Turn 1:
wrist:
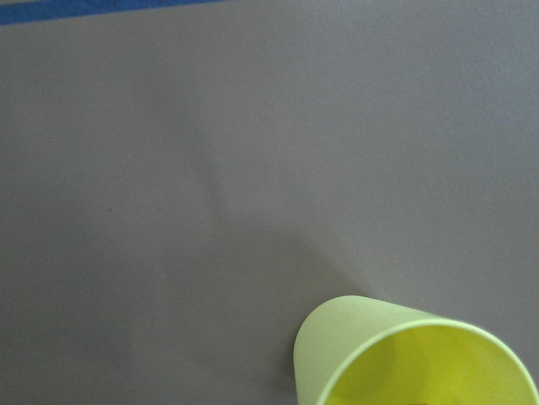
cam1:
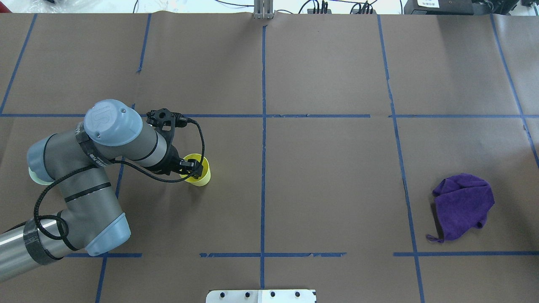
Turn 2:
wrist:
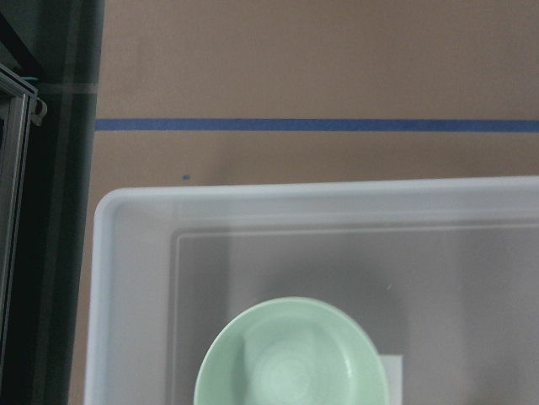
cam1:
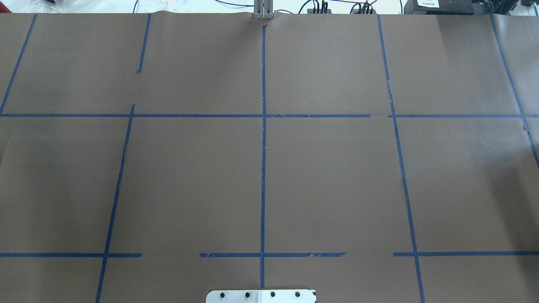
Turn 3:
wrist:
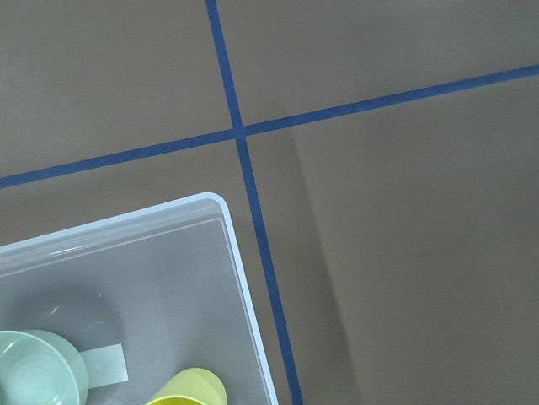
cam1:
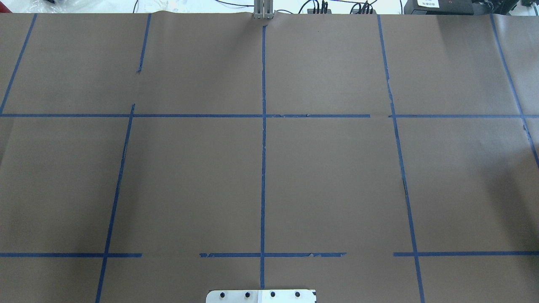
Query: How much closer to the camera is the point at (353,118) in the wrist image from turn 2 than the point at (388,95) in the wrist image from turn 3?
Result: 6.7 centimetres
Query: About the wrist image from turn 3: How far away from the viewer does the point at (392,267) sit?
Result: 37.4 centimetres
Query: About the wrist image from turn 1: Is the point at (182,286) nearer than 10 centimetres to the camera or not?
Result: no
